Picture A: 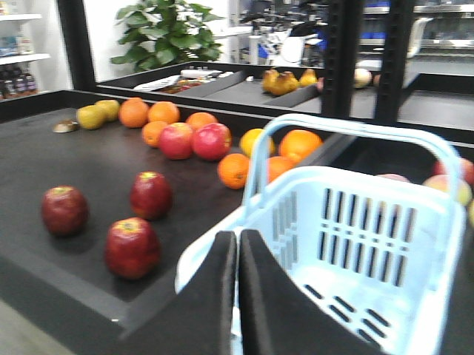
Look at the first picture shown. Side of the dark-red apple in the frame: left.
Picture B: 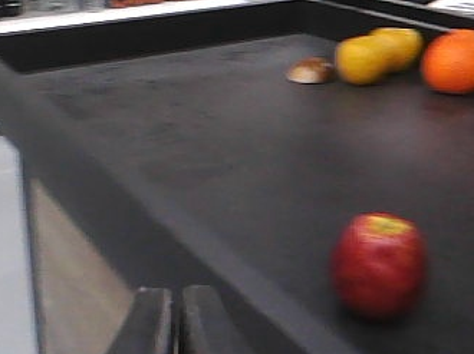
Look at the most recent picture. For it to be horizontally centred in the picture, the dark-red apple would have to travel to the left.
